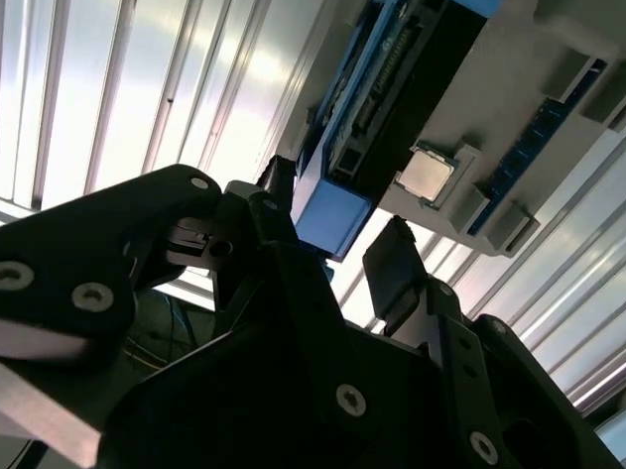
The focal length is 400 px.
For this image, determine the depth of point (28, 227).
6.9 cm
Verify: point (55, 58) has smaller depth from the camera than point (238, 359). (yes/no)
no
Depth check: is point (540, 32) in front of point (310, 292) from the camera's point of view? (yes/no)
no
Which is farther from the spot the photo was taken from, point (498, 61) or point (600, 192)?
point (600, 192)
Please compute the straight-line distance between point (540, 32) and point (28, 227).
29.6 cm
